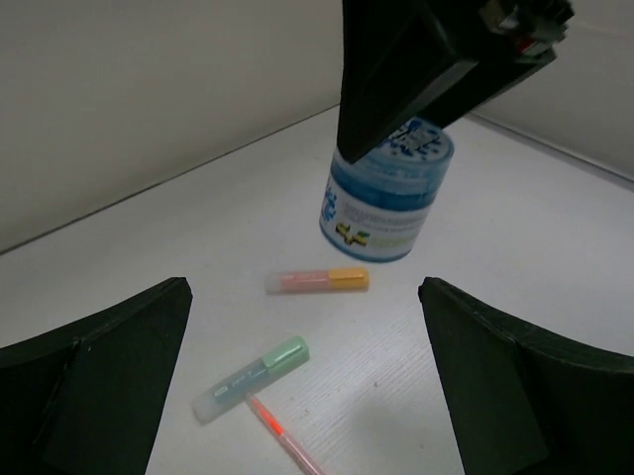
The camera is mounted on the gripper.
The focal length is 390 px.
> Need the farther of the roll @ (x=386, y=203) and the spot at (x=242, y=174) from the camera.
The spot at (x=242, y=174)
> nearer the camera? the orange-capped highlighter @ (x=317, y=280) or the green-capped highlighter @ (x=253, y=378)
The green-capped highlighter
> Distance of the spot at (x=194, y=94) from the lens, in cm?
59.5 centimetres
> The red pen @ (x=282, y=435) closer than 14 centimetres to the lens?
No
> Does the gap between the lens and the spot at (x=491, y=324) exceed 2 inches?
Yes
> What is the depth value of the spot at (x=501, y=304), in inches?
16.1 inches
